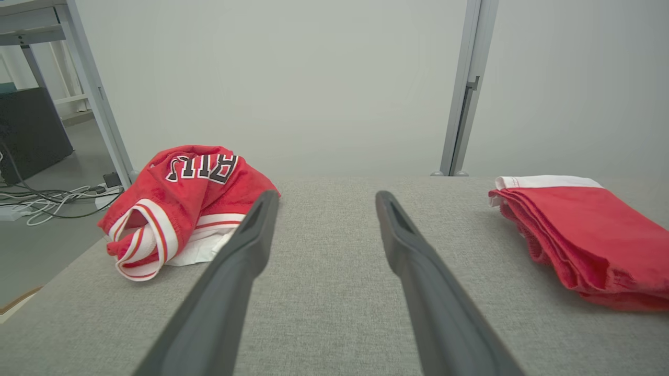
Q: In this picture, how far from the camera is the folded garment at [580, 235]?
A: 21.6cm.
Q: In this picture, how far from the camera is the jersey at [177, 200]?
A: 25.0cm.
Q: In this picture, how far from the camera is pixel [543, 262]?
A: 24.0cm.
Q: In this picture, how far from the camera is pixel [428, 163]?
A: 73.2cm.
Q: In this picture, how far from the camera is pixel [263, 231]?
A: 8.5cm.
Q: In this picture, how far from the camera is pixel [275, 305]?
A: 22.6cm.
